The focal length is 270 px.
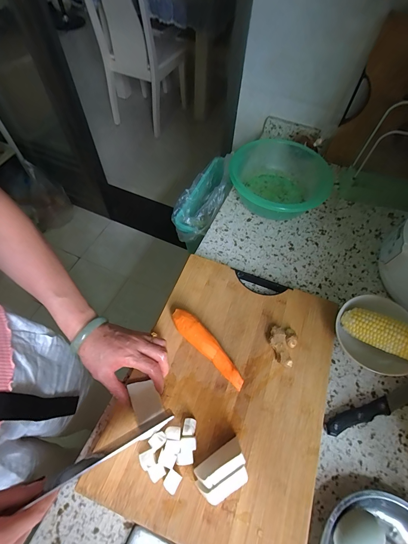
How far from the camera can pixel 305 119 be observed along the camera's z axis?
75.6 cm

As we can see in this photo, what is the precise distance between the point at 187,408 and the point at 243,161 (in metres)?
0.577

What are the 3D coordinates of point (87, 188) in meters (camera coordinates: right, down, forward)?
(-0.627, -0.451, 1.471)

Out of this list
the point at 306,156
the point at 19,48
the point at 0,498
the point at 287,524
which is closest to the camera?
the point at 0,498

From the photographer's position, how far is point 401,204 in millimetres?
643

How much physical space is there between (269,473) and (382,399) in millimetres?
215

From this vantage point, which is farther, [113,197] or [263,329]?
[113,197]

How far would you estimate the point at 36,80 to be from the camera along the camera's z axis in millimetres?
1128

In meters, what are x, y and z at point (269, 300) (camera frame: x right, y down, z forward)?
(0.119, 0.053, 0.496)

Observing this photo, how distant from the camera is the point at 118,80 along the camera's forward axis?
211.1 centimetres

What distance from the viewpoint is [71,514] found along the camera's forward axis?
35.5cm

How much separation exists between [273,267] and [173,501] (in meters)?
0.415

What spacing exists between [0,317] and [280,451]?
42.4cm

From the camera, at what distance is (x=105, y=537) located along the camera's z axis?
34.6cm

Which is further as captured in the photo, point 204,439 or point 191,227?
point 191,227

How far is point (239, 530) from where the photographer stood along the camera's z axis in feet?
1.105

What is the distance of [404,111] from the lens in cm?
54.6

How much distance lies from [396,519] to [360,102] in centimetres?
77.3

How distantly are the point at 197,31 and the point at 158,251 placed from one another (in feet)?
4.254

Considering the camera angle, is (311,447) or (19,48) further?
(19,48)

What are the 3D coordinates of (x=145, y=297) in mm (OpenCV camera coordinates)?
(-297, 133, 1393)

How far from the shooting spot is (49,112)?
1.230 meters

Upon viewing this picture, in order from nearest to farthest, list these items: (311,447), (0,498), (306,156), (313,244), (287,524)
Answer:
(0,498) < (287,524) < (311,447) < (313,244) < (306,156)
